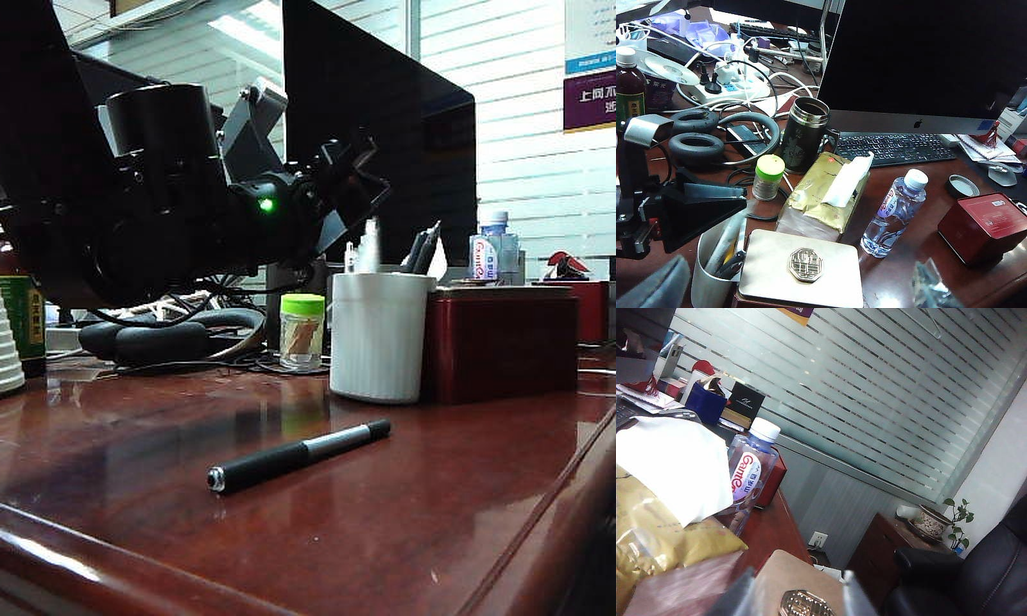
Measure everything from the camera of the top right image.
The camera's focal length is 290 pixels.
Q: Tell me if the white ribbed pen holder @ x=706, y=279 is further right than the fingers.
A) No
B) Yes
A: A
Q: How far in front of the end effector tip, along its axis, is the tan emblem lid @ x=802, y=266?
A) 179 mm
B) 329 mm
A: A
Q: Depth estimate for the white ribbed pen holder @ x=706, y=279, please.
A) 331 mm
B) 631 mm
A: A
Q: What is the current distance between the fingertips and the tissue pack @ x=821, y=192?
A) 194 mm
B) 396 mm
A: B
